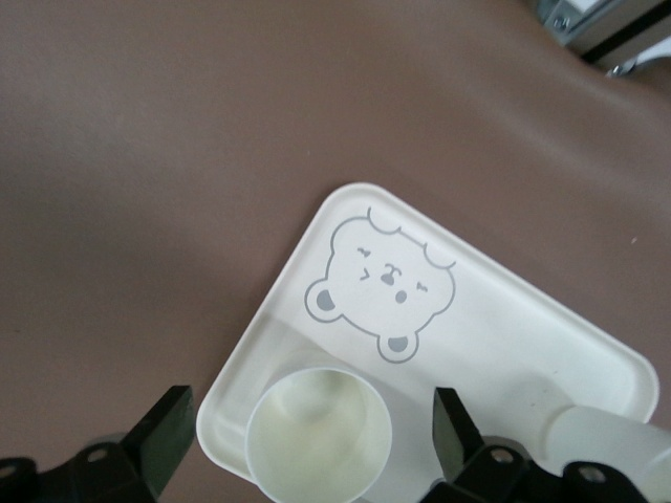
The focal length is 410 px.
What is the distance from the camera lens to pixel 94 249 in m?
0.27

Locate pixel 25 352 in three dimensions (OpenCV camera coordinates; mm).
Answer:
(-206, 64, 265)

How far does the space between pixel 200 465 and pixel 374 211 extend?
0.21 metres

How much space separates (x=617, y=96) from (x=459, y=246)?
7.16 inches

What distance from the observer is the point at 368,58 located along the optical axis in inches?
11.67

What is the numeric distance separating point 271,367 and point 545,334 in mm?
209

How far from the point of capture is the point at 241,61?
28.4 cm

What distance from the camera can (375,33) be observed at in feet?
0.97

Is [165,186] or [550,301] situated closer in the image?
[165,186]

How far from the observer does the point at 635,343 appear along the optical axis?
32.5 centimetres

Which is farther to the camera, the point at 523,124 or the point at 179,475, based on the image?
the point at 523,124

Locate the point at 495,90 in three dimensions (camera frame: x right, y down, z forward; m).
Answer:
(0.120, -0.127, 0.309)

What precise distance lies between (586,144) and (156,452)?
1.156 ft

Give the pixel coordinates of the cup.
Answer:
(320, 436)

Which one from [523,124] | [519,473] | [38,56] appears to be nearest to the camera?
[519,473]

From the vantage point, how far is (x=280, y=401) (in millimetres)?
280

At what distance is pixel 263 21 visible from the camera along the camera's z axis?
28.6cm

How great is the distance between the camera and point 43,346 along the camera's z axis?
26.6 centimetres
